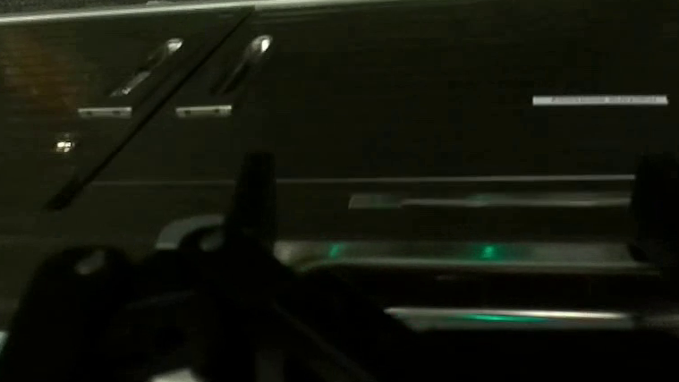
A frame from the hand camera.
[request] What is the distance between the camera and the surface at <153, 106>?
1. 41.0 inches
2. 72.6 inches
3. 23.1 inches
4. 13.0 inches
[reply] 3
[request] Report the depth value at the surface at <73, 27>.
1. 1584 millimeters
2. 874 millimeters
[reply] 2
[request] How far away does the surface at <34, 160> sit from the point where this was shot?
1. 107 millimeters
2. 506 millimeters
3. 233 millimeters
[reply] 2
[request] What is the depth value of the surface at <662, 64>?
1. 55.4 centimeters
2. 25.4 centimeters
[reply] 1
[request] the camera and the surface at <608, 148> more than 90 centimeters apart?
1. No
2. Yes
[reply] 1
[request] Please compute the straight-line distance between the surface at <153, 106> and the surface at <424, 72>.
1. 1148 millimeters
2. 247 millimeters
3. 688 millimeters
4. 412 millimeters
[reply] 2
